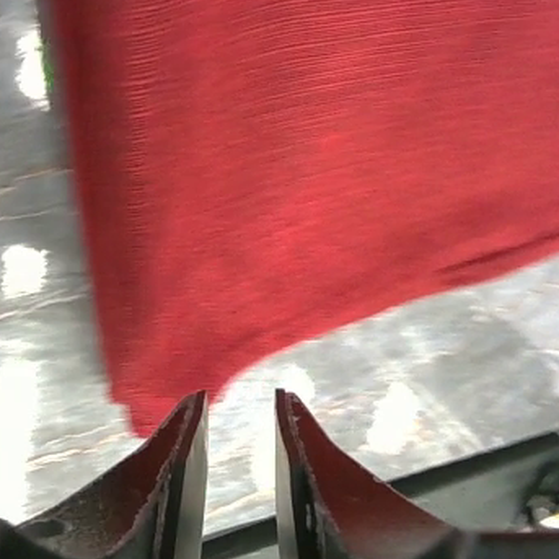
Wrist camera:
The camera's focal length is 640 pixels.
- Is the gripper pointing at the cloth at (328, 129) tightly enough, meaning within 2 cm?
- no
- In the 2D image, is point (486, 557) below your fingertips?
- yes
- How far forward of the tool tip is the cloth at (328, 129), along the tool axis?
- about 7.3 cm
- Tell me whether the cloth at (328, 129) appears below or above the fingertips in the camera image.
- above
